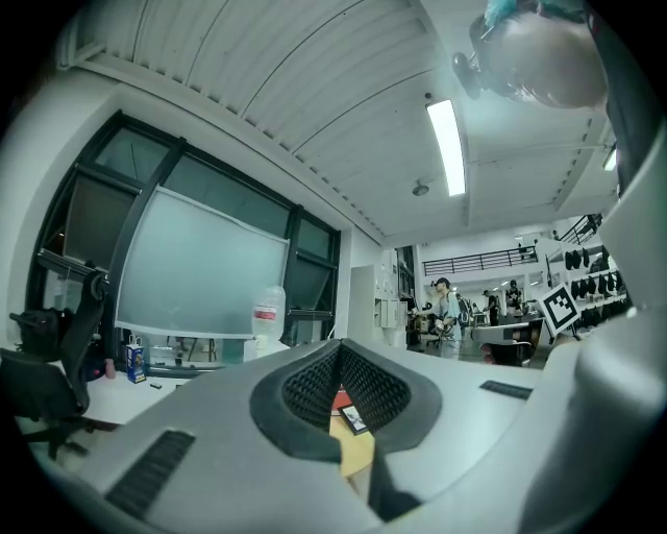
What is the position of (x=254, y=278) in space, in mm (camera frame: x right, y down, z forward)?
(-912, 163, 1667)

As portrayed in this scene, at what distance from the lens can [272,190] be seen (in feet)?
6.206

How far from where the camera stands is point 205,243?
1276 mm

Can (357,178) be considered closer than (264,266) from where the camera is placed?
No

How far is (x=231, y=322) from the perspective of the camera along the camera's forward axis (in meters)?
1.400

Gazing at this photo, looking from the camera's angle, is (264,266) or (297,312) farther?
(297,312)

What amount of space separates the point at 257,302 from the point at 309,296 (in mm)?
1330

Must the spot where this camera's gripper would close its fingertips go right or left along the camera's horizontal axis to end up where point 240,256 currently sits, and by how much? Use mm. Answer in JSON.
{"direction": "left", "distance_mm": 1039}

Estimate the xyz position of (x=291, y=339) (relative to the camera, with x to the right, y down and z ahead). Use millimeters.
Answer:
(-710, 1209, 2351)

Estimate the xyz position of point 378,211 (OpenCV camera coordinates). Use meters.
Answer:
(0.779, -0.961, 2.699)

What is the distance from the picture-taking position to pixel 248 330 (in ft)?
5.006

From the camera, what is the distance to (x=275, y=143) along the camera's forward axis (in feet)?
4.870

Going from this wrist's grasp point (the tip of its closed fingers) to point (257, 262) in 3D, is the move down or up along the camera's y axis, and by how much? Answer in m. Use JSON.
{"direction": "up", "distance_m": 0.080}

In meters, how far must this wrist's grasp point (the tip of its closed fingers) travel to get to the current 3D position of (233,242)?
1.802

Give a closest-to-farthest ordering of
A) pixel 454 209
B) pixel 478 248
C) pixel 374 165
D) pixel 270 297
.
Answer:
pixel 270 297, pixel 374 165, pixel 454 209, pixel 478 248

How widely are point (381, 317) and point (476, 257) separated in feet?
21.553

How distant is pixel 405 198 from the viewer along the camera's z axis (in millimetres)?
2285

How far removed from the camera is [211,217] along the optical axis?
132.7 centimetres

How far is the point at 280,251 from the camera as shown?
198.0cm

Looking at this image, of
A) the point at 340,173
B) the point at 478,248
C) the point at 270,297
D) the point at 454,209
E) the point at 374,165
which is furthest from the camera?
the point at 478,248

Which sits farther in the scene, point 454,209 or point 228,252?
point 454,209

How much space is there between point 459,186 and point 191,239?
2858 millimetres

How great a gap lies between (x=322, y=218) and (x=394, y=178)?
1.259 meters

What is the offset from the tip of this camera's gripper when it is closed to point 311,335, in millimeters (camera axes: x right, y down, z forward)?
(-442, 1211, 2547)

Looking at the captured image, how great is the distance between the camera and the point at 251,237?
1683 mm

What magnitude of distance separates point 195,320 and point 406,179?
9.647 ft

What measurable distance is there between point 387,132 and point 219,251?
2115 millimetres
